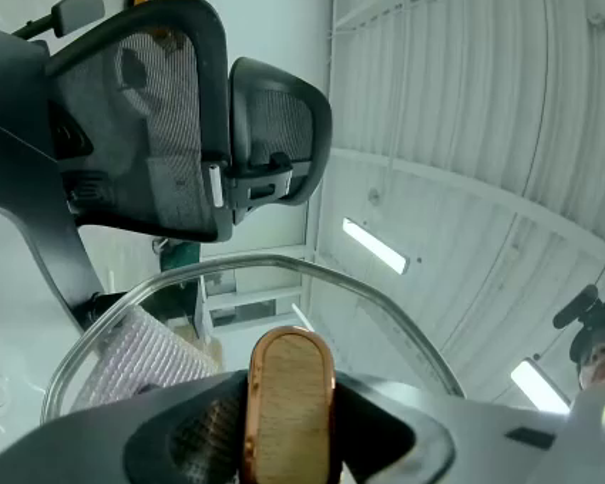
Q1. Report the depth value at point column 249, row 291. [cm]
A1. 428.7

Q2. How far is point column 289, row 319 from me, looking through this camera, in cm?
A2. 465.1

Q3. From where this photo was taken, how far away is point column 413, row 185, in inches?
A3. 82.7

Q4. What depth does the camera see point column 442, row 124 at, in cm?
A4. 169.6

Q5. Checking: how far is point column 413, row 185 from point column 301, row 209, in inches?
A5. 85.8

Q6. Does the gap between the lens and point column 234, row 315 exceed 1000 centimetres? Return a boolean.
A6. false

